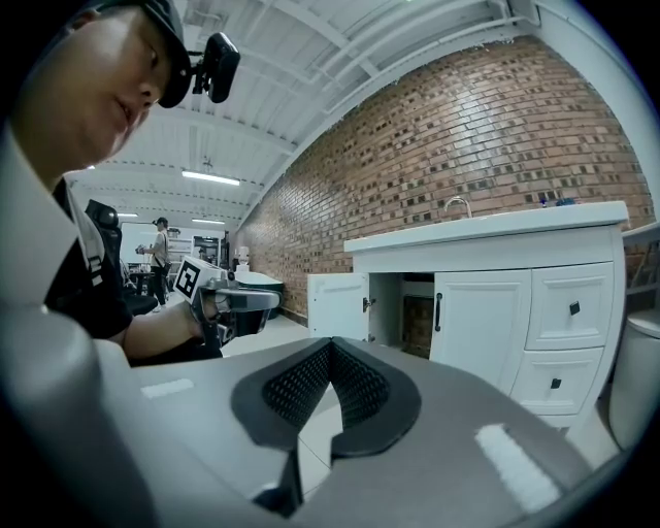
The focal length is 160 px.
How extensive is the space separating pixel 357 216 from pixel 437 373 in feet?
4.345

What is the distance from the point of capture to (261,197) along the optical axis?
3483mm

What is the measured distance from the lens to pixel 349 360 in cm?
8.7

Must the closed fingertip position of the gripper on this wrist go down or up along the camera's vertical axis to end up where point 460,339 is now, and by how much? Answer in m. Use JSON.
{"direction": "down", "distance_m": 0.183}

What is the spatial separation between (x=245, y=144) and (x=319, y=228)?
2.182 metres

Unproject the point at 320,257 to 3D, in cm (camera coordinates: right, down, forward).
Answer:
(-12.3, -5.2, 167.0)

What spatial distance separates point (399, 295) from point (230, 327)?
950 mm

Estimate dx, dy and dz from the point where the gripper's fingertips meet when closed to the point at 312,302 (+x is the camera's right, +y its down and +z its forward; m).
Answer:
(-0.051, 0.074, 0.368)

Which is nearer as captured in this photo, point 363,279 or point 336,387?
point 336,387

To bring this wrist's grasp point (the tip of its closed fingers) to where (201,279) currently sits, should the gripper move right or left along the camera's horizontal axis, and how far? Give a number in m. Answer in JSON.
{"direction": "left", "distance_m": 0.199}

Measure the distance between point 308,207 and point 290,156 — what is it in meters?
1.329

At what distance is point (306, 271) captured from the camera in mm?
1854

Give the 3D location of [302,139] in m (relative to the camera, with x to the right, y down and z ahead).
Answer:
(-0.467, -1.979, 2.119)

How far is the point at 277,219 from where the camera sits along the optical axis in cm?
264.4

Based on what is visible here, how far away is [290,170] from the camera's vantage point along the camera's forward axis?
7.820 ft

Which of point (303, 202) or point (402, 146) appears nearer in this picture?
point (402, 146)

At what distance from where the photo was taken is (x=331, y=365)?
0.100m

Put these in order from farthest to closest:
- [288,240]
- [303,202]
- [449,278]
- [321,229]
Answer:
[288,240] > [303,202] > [321,229] > [449,278]

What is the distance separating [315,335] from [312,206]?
162.6 cm

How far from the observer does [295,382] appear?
0.072m

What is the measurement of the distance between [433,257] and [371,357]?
1.558 feet

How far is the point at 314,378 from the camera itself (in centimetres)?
8.6

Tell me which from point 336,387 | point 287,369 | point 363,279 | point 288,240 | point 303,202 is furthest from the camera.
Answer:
point 288,240

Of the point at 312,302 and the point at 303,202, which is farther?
the point at 303,202

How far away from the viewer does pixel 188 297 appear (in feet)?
0.638

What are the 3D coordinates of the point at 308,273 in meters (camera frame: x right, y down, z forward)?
(-0.269, 0.139, 1.822)

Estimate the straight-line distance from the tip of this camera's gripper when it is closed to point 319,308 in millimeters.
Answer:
393
